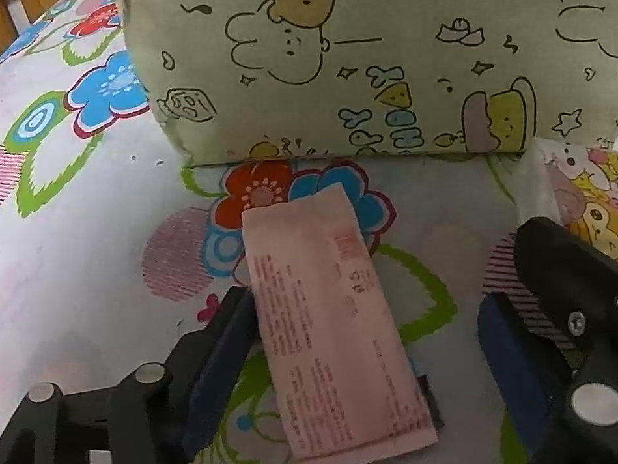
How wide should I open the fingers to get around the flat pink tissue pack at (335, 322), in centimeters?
Around 4.0 cm
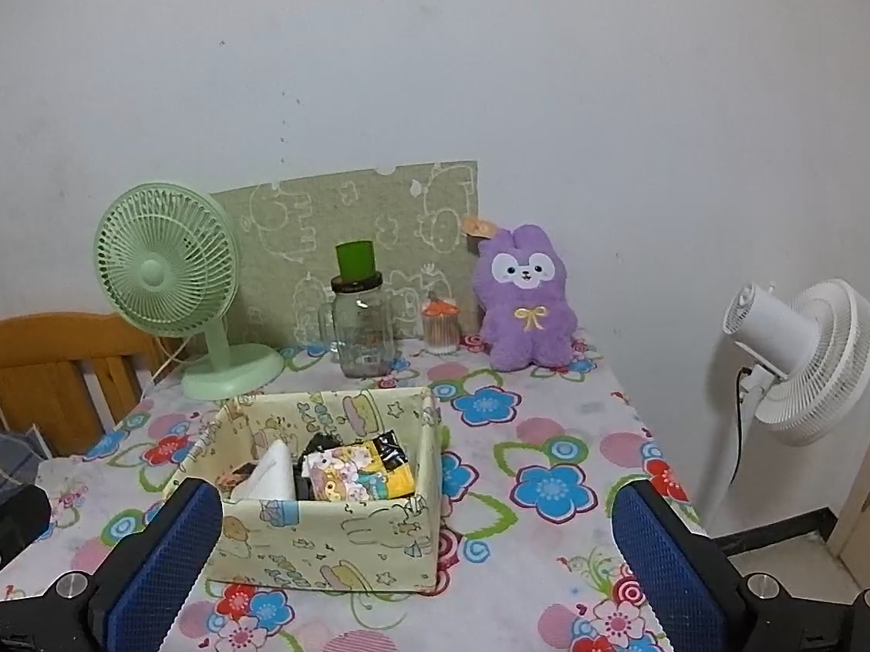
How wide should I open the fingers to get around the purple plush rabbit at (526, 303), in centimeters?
Around 12.5 cm
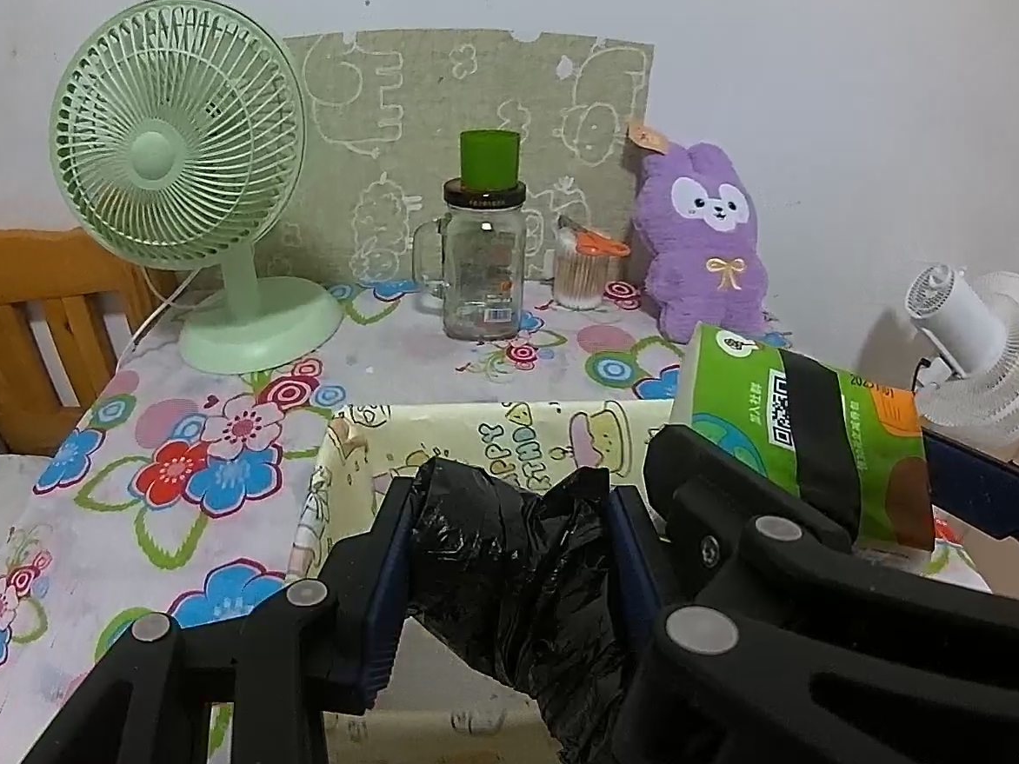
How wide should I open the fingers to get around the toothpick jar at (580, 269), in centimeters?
Around 6.7 cm
